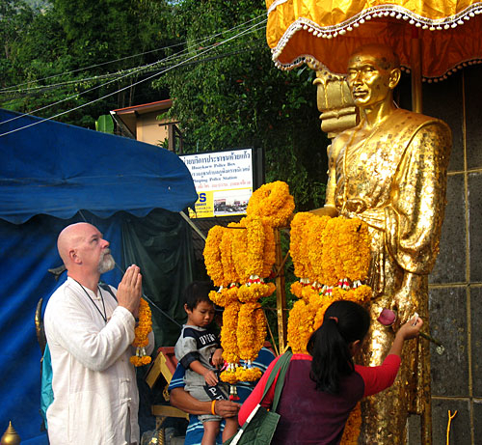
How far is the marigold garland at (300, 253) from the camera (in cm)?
380.7
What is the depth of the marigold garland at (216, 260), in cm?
390.0
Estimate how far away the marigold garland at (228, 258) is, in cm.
388.3
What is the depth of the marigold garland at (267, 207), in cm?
405.9
